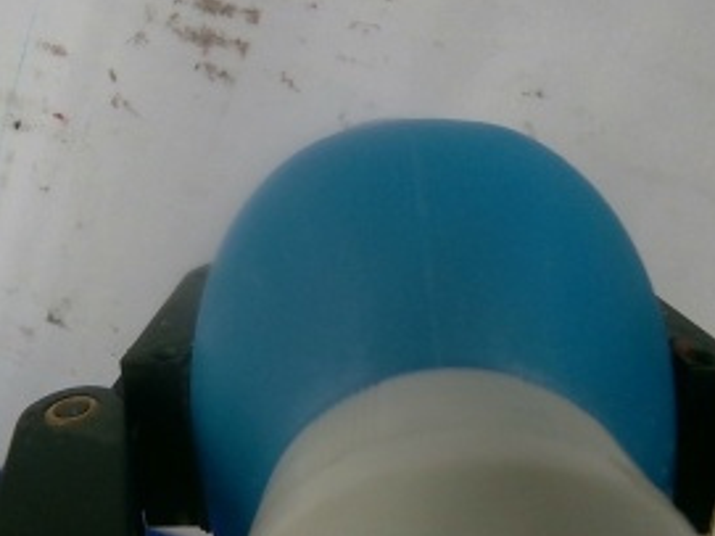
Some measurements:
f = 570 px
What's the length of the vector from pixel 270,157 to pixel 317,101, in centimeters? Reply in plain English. The distance from pixel 270,157 to pixel 317,101 is 2.7 centimetres.
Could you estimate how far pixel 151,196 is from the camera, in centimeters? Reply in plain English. From where the picture was taken, pixel 151,196 is about 21.9 centimetres away.
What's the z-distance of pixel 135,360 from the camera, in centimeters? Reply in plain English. The camera sees pixel 135,360 at a depth of 7.7 centimetres.
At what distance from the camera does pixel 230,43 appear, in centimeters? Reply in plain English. The z-distance from the camera to pixel 230,43 is 20.8 centimetres.
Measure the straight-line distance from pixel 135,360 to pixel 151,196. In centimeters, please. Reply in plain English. The distance of pixel 135,360 from pixel 151,196 is about 15.5 centimetres.
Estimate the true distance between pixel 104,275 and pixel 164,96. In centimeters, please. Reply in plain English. The direct distance between pixel 104,275 and pixel 164,96 works out to 7.5 centimetres.
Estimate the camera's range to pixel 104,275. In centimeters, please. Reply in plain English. Pixel 104,275 sits 22.6 centimetres from the camera.
